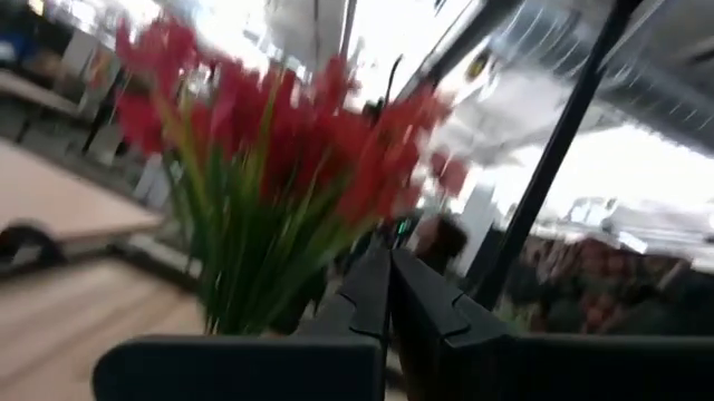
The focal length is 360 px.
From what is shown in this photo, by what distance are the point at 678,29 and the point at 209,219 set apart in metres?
3.111

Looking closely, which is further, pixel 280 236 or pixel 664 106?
pixel 664 106

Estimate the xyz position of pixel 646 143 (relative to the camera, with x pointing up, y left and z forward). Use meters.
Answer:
(0.520, -2.471, 3.074)

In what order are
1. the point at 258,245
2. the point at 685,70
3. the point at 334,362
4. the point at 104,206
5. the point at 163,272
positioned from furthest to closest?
1. the point at 685,70
2. the point at 104,206
3. the point at 163,272
4. the point at 258,245
5. the point at 334,362

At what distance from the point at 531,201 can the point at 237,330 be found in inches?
27.83

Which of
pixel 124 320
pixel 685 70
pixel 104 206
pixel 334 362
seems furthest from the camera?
pixel 685 70

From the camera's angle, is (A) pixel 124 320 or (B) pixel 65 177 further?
(B) pixel 65 177

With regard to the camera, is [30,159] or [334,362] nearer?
[334,362]

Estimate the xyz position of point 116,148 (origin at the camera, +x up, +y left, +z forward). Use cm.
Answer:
(78.5, 347.5, 512.6)

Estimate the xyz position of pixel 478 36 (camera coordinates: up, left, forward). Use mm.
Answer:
(982, -696, 2104)

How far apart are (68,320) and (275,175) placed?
440 mm

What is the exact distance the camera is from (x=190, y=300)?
69.0cm

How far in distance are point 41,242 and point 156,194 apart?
4.483 m

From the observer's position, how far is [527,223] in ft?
2.526

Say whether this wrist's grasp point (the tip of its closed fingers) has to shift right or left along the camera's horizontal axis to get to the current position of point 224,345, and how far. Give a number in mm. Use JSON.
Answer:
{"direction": "left", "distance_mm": 23}

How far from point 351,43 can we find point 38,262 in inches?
154.38

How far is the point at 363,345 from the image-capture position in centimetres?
3.6

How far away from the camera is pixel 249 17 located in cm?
455.0

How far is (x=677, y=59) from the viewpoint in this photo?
2373 mm

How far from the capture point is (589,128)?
3250mm

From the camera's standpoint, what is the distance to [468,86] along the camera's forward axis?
385.8 cm

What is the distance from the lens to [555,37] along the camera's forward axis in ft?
7.639

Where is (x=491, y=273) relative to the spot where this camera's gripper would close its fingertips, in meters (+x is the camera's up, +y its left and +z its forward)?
(-0.131, -0.272, 0.661)

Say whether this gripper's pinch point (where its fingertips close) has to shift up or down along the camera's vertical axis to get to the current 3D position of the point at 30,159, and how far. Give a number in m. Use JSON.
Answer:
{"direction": "up", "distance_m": 0.150}

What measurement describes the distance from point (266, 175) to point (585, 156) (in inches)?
158.25

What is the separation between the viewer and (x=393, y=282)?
0.088 meters

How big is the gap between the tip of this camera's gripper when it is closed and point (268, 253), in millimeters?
132
